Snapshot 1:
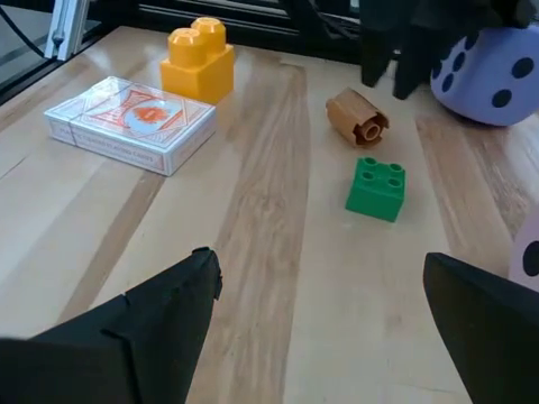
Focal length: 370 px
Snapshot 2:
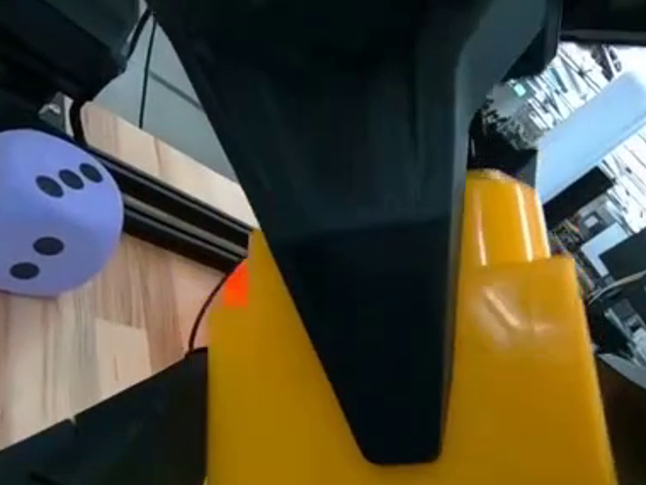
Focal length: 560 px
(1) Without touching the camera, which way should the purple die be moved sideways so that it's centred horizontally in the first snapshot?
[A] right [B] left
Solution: B
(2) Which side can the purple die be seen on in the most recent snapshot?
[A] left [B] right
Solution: A
